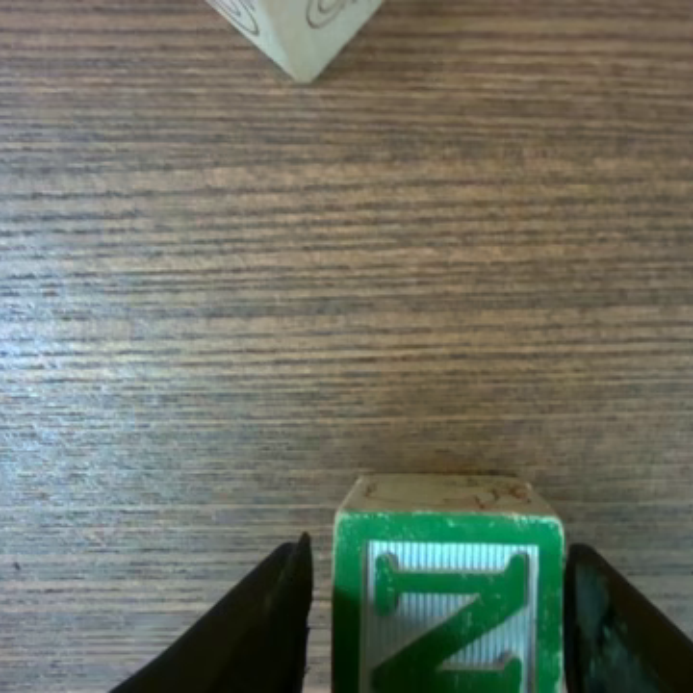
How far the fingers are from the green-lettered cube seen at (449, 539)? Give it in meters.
0.02
